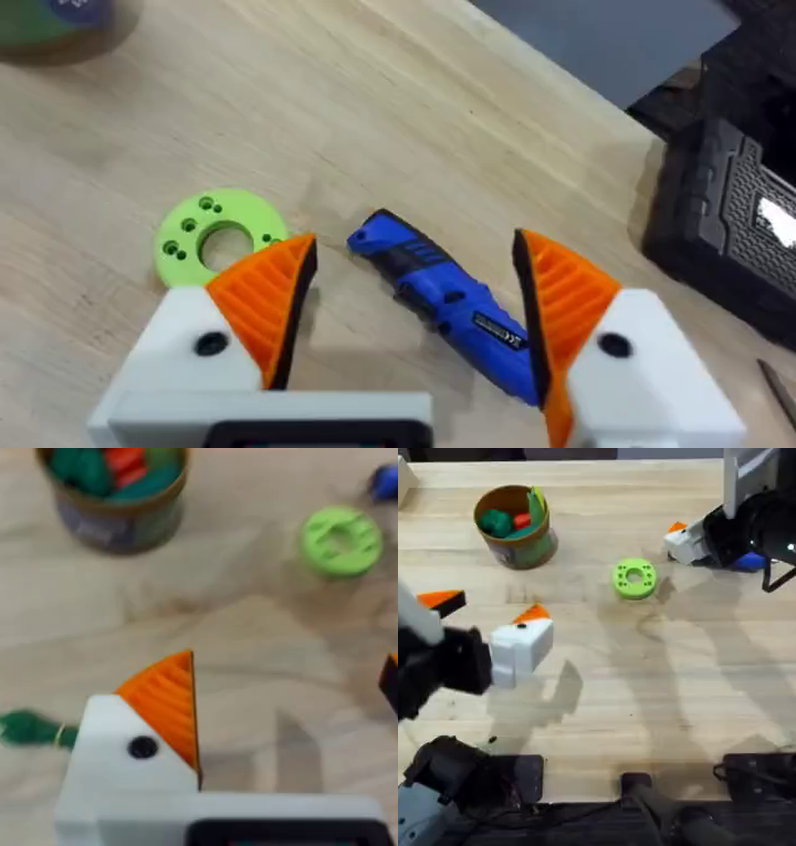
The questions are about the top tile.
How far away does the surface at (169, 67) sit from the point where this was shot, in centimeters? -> 36.5 centimeters
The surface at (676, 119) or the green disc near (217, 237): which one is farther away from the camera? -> the surface at (676, 119)
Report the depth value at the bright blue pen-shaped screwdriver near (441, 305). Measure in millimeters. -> 342 millimeters
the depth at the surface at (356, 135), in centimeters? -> 40.0 centimeters
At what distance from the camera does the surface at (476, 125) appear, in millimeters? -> 444 millimeters
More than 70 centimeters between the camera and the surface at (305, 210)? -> no
